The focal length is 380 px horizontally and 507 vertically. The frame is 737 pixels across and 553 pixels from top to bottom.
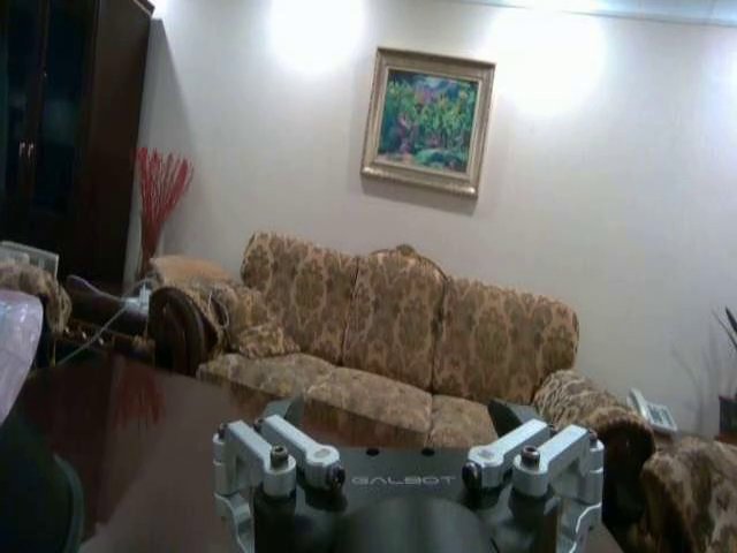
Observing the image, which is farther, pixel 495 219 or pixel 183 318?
pixel 495 219

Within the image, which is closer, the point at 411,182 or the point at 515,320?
the point at 515,320

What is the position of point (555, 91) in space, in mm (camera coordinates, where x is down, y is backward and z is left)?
(-929, -2387, -1185)

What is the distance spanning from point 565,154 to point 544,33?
1.989ft

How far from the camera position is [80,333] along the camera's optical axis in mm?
2039

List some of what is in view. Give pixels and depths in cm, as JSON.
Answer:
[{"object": "glossy tabletop", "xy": [127, 416], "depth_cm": 103.0}]

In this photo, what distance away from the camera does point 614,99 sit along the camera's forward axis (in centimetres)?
232.2

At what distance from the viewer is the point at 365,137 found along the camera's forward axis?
2.62 meters

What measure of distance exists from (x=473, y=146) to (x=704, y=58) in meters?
1.38

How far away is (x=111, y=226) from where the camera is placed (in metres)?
2.85

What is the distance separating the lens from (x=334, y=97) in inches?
104.98

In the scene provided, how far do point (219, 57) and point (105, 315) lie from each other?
1647 mm

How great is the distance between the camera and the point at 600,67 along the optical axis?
7.664 feet

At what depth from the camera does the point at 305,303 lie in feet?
7.70

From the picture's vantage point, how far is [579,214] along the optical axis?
2369 mm

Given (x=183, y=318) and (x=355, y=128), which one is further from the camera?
(x=355, y=128)

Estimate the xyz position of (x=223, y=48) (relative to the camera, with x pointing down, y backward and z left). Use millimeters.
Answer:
(-1337, -2818, 1117)

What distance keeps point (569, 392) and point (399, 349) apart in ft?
2.97
